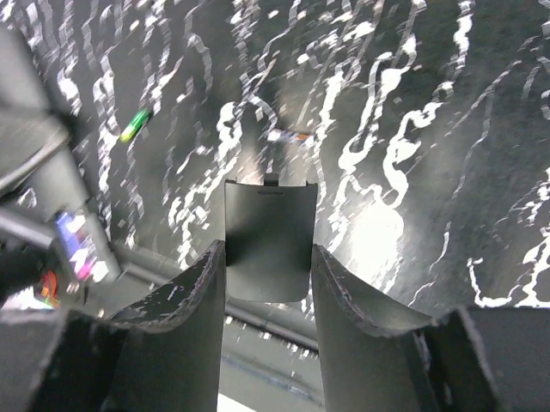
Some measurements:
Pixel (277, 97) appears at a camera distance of 32 cm.
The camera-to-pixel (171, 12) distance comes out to 33 cm.
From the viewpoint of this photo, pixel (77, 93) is 40 cm away.
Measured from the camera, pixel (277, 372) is 41 cm away.
